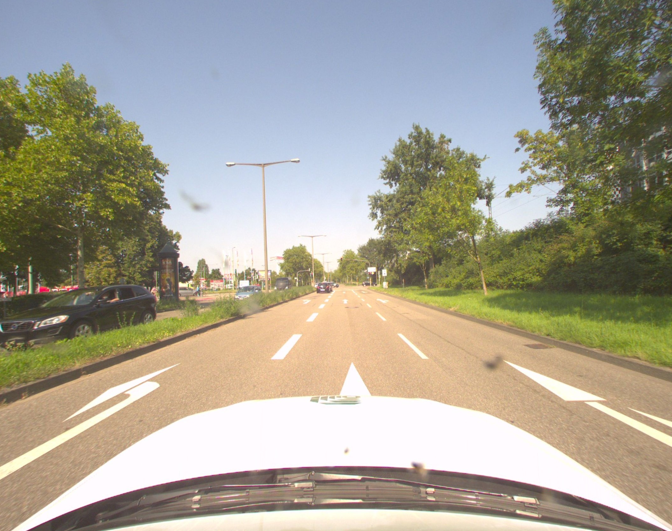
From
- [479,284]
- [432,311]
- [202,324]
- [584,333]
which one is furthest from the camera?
[479,284]

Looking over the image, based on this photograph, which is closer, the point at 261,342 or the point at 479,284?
the point at 261,342

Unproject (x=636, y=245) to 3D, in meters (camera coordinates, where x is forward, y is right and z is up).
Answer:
(13.77, 13.19, 0.86)

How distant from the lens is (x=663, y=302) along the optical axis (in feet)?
32.1

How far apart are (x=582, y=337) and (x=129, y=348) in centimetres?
942

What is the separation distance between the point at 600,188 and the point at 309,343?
9.29 meters

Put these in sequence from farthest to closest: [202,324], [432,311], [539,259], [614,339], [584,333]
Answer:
[539,259], [432,311], [202,324], [584,333], [614,339]

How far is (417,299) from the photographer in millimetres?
20541

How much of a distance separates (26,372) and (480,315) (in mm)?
11796

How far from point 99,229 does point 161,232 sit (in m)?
60.3

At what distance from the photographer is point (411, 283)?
49.1 meters

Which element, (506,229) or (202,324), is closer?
(202,324)

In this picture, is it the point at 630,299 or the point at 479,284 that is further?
the point at 479,284

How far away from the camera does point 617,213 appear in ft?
27.9

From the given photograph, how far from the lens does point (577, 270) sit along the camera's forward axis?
14.9m

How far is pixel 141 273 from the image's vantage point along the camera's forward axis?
235ft

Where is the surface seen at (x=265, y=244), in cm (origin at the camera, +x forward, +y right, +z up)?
(2174, -497, 144)

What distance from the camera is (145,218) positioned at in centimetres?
2021

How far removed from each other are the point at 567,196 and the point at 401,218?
774 inches

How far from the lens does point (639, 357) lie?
513 cm

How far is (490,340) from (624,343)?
2469 mm

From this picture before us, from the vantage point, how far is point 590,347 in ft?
19.7

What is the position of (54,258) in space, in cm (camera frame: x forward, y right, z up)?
(2118, -1965, 47)
